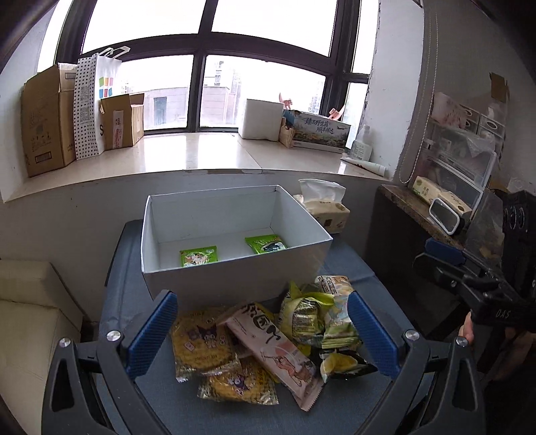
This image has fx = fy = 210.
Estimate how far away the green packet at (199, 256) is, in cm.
41.4
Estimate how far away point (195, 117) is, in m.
0.829
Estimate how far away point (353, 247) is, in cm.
85.4
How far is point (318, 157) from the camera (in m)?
0.737
